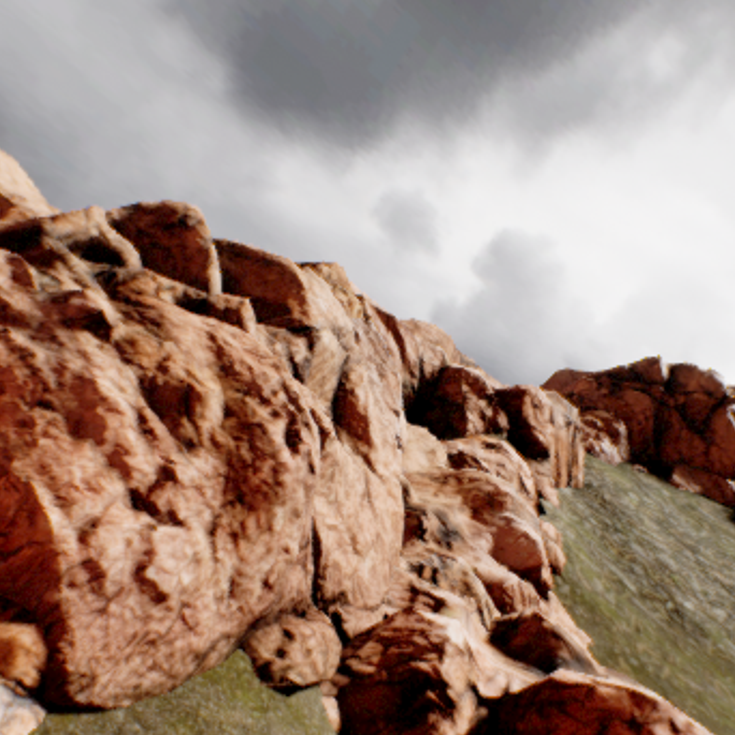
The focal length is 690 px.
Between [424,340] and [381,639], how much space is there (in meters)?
30.3

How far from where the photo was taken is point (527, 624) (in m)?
19.5

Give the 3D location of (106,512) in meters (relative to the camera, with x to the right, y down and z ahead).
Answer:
(-3.84, 2.21, 10.30)

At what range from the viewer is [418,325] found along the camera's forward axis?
44.8 meters

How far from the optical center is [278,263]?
1936 cm

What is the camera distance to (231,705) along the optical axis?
10.4 metres

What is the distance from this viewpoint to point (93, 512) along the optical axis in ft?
33.4

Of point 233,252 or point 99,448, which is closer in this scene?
point 99,448

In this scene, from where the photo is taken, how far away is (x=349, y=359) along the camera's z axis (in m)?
20.4

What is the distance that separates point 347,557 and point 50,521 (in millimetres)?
7373

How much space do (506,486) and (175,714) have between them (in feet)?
67.5

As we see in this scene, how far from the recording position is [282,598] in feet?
41.2

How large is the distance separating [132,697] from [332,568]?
605 centimetres

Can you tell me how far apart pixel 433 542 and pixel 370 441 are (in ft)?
22.1

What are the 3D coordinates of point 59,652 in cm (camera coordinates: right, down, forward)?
(-411, 385, 909)

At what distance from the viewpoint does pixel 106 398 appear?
11.6m

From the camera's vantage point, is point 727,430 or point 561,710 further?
point 727,430

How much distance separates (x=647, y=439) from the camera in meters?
57.2

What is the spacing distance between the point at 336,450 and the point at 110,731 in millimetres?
8331

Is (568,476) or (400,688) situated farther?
(568,476)

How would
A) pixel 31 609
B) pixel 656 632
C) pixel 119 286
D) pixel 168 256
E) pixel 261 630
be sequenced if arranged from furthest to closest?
1. pixel 656 632
2. pixel 168 256
3. pixel 119 286
4. pixel 261 630
5. pixel 31 609

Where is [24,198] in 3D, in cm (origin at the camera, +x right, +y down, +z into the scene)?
(-3742, -1774, 8250)

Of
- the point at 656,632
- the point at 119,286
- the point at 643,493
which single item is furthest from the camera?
the point at 643,493
